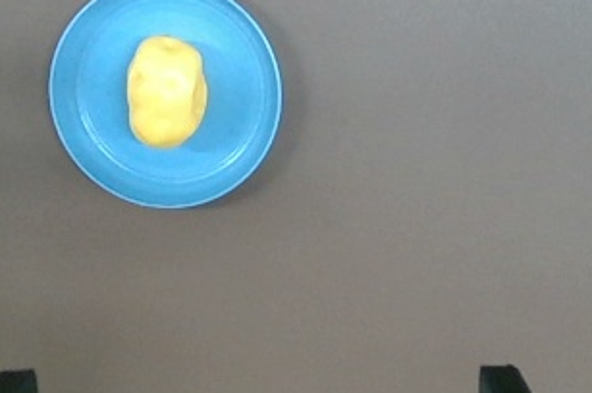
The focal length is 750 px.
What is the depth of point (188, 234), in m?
0.680
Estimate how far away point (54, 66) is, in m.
0.634
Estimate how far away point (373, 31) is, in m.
0.644
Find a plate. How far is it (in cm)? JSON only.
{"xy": [199, 172], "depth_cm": 65.7}
